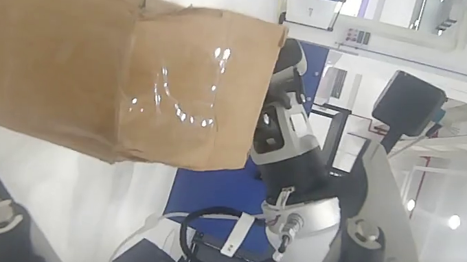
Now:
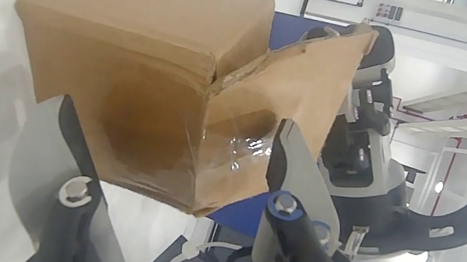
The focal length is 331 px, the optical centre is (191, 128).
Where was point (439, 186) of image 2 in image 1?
[410, 203]
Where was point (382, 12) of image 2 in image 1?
[352, 37]
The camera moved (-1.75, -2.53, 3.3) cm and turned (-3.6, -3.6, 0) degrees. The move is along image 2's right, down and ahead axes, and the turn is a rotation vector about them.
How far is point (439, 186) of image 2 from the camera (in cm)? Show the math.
Same point in image 1: (410, 203)
Lens distortion: too large to triangulate
Depth ~ 631.3 cm
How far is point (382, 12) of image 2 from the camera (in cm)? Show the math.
Same point in image 1: (352, 37)
Lens distortion: too large to triangulate
Depth ~ 531.0 cm
